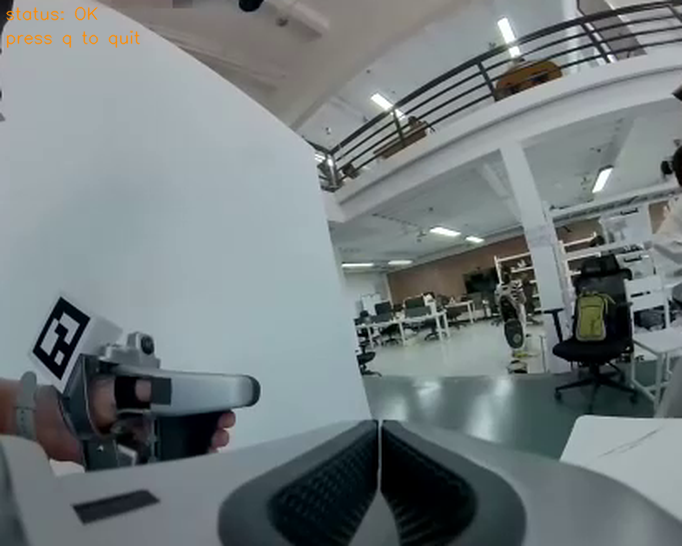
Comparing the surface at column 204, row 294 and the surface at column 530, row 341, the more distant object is the surface at column 530, row 341.
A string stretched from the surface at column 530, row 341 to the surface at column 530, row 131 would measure 3.1 m.
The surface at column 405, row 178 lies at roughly 2.8 m from the camera.
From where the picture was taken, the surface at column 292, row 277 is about 1.1 m away.
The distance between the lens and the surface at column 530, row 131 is 1.8 m.
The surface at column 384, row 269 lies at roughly 5.7 m from the camera.
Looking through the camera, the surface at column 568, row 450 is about 0.3 m away.
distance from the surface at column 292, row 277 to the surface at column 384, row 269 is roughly 4.7 m
